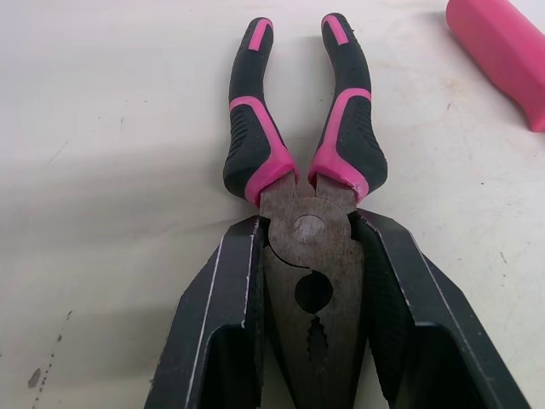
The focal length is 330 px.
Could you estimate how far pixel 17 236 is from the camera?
10.7 centimetres

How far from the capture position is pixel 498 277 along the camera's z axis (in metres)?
0.097

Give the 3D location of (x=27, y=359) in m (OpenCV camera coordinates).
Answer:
(-0.064, 0.040, 0.087)

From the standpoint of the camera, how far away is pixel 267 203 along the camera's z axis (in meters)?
0.090

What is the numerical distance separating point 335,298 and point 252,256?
0.069ft

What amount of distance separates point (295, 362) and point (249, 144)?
6.0cm

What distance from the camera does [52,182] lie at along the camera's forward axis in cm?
12.1

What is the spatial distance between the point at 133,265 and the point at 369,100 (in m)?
0.093

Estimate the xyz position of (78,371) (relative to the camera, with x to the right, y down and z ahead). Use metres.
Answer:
(-0.050, 0.043, 0.085)

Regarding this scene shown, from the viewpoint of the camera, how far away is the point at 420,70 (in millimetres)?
162

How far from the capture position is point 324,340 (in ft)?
0.236

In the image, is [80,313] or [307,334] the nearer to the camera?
[307,334]

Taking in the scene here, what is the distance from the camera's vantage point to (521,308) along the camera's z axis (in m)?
0.092

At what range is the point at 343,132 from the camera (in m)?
0.100

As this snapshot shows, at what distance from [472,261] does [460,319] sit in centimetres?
5.1

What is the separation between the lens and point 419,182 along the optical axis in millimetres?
118

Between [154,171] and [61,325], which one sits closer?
[61,325]

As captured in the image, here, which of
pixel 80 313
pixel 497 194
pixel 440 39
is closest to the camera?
pixel 80 313

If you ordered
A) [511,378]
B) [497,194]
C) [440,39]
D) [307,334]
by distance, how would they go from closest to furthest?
[511,378] < [307,334] < [497,194] < [440,39]

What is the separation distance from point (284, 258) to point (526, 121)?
5.08 inches

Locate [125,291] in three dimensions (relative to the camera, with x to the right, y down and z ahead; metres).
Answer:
(-0.042, 0.025, 0.096)

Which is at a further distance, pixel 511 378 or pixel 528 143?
pixel 528 143

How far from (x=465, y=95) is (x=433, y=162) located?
1.95 inches
